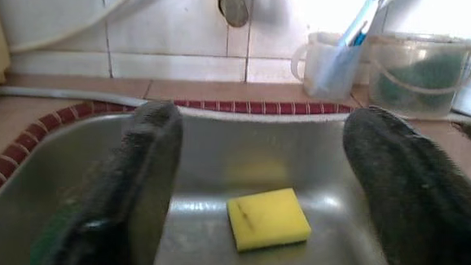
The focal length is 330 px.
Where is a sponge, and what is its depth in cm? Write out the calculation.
Location: (269, 218)
Endpoints: (230, 227), (304, 213)
Span in the image = √((304 - 230)² + (227 - 213)²) = 75 px
True span ≈ 9.6 cm
Depth = focal length · true span / span in the image = 330 · 9.6 / 75 = 42.2 cm
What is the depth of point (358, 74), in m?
0.425
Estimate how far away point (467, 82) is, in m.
0.417
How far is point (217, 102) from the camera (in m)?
0.416
